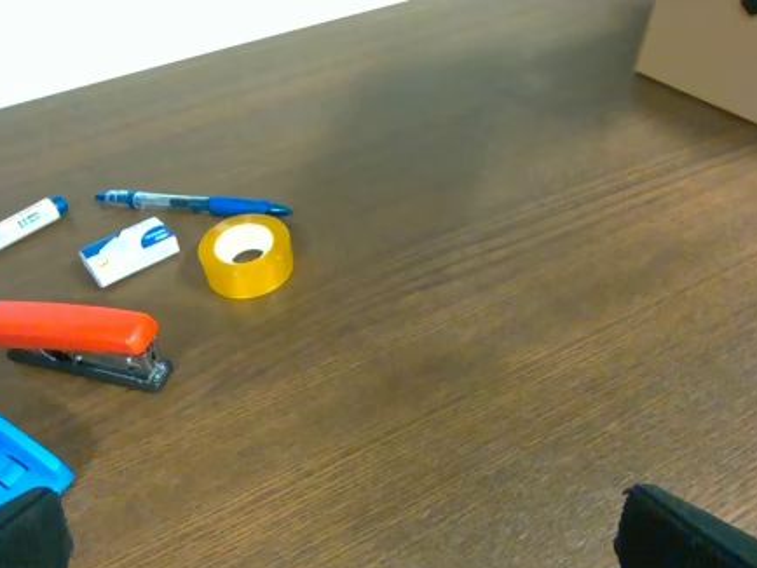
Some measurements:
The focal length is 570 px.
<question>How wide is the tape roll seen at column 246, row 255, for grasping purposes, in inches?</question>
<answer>2.0 in.</answer>
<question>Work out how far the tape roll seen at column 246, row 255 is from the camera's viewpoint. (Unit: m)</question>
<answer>0.328 m.</answer>
